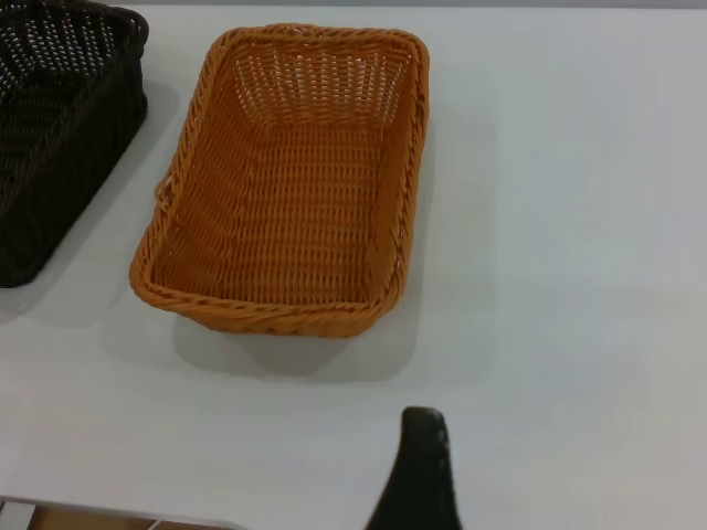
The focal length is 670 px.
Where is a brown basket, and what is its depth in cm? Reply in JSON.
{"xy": [266, 315], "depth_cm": 43.8}
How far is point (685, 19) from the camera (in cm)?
70.9
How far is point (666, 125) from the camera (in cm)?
62.8
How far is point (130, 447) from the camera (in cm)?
49.8
